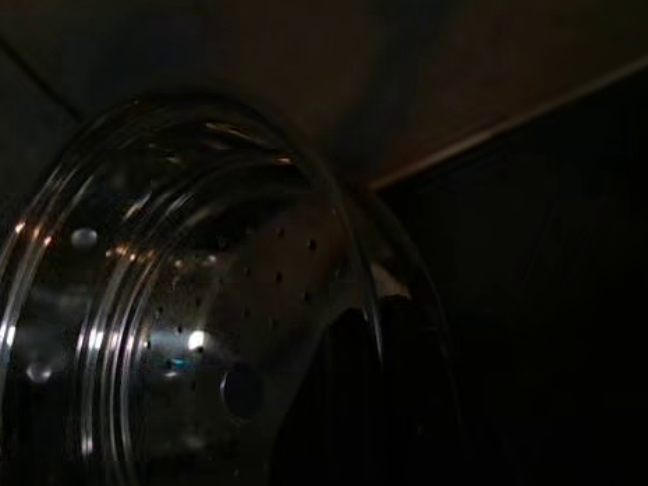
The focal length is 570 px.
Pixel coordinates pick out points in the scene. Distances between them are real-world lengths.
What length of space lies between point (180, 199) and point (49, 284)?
0.06 m

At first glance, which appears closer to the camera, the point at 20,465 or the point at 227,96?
the point at 227,96

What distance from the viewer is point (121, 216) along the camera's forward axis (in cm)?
20.0

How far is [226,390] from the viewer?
189 millimetres

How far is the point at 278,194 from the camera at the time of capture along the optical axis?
6.92 inches

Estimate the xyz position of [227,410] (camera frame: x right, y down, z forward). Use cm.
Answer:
(-3.3, 5.7, 18.7)

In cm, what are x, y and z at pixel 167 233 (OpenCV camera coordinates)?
(-5.6, -0.3, 20.0)

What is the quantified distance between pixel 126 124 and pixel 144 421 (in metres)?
0.10

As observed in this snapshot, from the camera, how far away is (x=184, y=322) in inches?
7.95

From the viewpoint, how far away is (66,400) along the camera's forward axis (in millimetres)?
203

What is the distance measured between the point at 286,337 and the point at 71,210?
9.1 cm

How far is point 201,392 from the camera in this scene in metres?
0.19

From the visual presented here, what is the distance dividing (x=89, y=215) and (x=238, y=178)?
0.199 feet

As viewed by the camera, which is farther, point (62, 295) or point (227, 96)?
point (62, 295)

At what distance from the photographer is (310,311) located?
0.17m

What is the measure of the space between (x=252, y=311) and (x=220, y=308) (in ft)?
0.05

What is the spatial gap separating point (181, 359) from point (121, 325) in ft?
0.09

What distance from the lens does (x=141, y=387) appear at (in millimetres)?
202

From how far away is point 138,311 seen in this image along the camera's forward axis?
207mm

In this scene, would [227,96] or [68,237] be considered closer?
[227,96]

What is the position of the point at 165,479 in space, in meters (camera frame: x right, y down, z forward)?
(-0.055, 0.082, 0.190)
